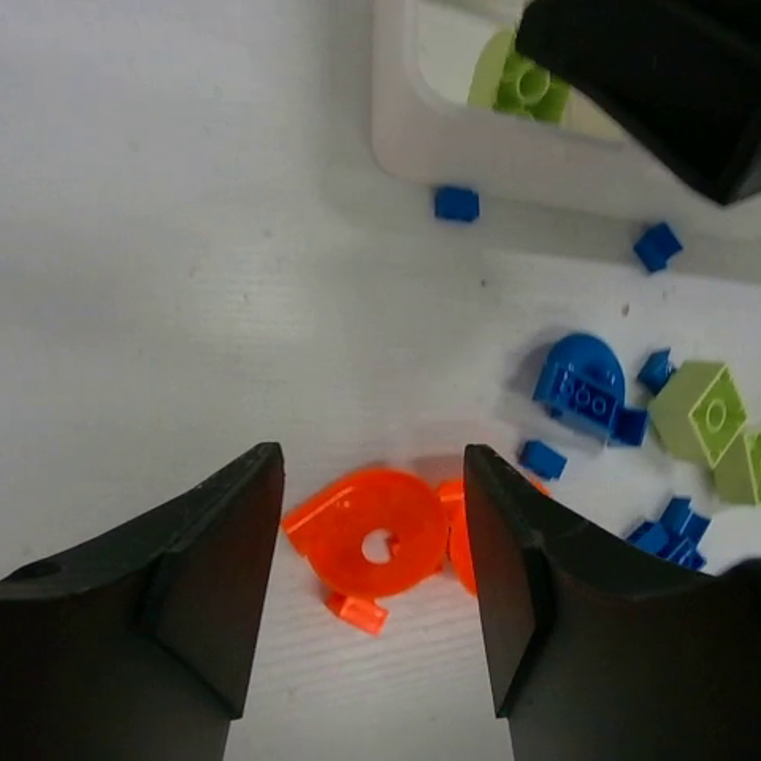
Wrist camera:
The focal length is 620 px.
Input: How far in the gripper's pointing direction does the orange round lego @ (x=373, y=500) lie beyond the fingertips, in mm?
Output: 25 millimetres
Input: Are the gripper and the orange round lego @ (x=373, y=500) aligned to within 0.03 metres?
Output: no
